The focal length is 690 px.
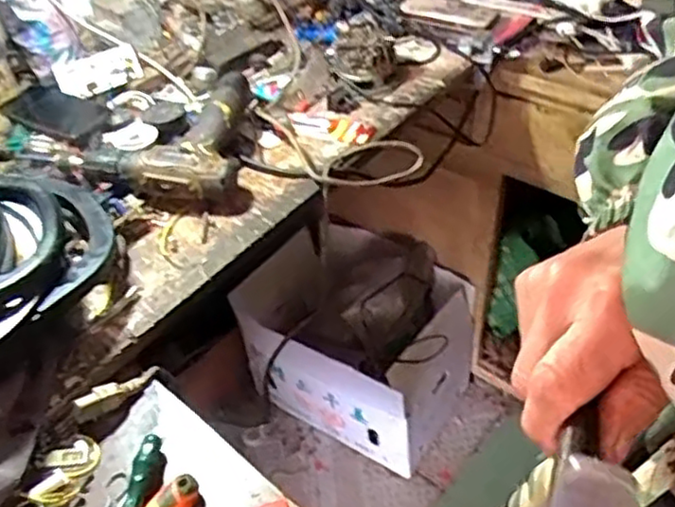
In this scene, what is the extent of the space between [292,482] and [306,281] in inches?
16.53

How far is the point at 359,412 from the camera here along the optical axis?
1.33m

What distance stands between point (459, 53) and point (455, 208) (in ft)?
1.50

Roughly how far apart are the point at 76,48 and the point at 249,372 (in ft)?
2.47

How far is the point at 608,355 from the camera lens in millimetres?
289

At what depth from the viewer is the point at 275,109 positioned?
915 mm

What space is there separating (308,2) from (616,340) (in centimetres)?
100.0

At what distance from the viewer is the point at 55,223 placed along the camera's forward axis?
65.5 cm

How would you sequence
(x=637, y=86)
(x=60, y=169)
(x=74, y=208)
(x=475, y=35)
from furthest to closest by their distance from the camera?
(x=475, y=35) > (x=60, y=169) > (x=74, y=208) > (x=637, y=86)

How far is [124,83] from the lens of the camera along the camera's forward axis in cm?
99.4

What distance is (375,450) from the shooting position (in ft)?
4.60

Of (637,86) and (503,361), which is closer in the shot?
(637,86)

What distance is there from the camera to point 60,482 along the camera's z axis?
57.8 cm

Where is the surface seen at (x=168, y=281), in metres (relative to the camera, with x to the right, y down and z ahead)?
(-0.177, 0.030, 0.710)

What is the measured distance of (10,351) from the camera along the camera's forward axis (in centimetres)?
57.6

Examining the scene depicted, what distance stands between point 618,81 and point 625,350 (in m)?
0.80

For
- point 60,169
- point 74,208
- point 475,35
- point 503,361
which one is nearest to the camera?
point 74,208

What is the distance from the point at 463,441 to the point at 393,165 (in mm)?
814

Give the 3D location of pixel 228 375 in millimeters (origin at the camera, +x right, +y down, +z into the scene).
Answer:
(-231, 258, 1454)

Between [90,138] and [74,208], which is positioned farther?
[90,138]

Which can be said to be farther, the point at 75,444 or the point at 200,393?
the point at 200,393

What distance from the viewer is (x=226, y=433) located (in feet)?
4.81

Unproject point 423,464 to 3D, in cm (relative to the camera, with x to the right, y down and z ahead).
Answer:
(17.5, 43.3, 144.1)
